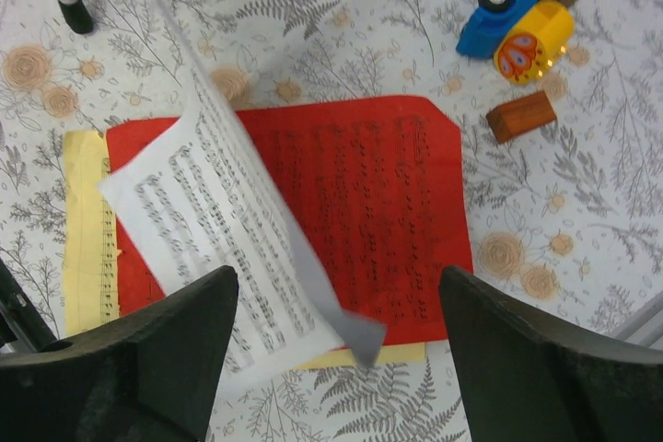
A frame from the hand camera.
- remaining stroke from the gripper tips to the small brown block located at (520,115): 204 millimeters
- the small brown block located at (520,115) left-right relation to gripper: right
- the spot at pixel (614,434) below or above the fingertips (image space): below
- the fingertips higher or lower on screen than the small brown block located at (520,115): lower
